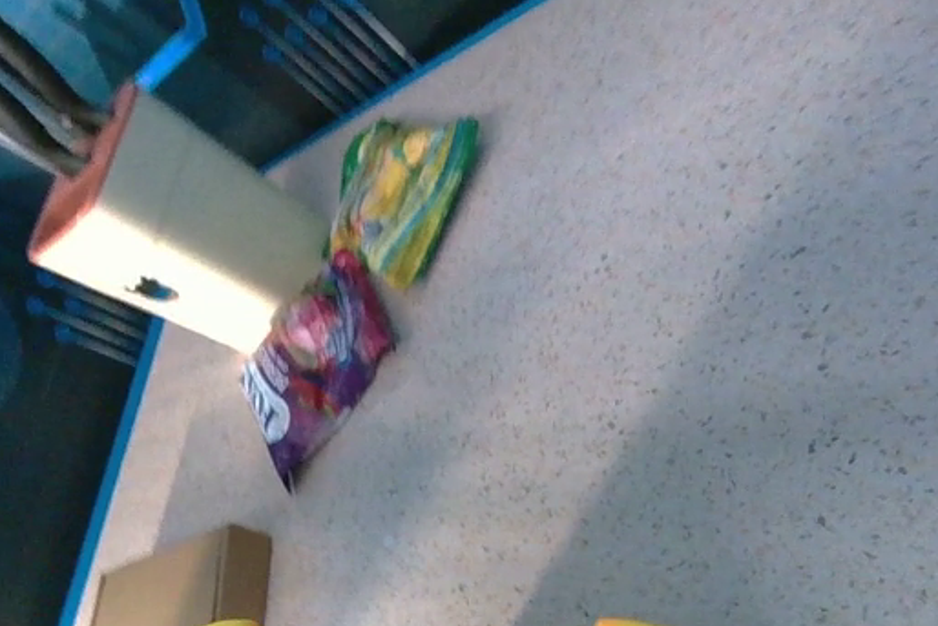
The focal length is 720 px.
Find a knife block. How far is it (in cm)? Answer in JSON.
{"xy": [166, 223], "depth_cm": 53.0}
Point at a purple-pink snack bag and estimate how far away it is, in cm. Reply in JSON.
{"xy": [312, 369], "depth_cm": 54.0}
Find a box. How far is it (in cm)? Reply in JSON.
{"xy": [207, 579], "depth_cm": 51.2}
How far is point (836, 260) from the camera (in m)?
0.320
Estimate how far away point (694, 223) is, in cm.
38.1
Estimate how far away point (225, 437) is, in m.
0.657
